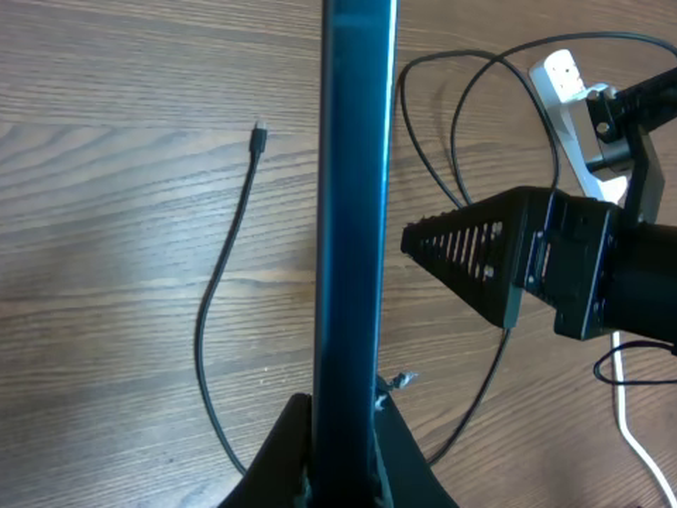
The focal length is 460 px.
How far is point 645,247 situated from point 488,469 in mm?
371

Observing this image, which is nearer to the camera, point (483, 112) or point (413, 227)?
point (413, 227)

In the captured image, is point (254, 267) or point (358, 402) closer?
point (358, 402)

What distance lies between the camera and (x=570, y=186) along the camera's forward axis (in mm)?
602

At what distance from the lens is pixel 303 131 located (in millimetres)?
423

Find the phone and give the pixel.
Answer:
[353,212]

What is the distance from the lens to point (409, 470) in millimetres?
62

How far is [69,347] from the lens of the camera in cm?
32.0

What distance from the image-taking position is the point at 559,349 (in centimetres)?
57.0

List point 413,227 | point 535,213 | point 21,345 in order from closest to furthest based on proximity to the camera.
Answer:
point 535,213
point 413,227
point 21,345

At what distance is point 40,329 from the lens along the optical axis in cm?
31.2

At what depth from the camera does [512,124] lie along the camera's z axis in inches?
22.01

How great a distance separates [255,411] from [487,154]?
0.377 metres

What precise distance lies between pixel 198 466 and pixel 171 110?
0.937 ft

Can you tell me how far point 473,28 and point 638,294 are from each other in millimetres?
430

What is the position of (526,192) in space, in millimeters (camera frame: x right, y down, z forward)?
(87, -28, 214)

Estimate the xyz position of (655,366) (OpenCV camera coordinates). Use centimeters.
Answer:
(45.2, 16.0, 66.5)

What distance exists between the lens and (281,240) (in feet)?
1.328
